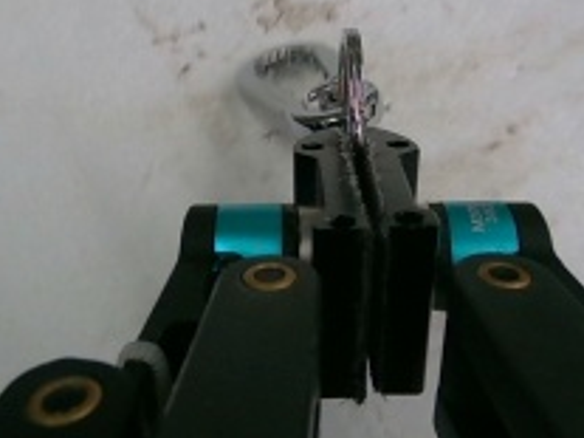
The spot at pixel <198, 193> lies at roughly 136 millimetres from the camera.
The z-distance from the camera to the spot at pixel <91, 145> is 139 millimetres.
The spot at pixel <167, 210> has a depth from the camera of 134 millimetres.
